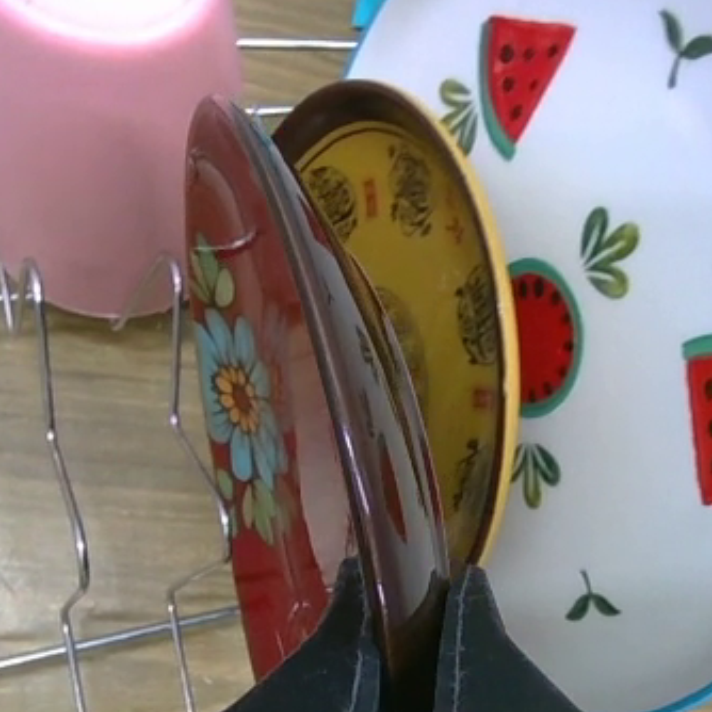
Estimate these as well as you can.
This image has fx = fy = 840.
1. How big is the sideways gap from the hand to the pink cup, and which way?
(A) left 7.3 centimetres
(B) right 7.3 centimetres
A
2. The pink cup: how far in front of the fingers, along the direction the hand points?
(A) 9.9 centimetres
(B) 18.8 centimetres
A
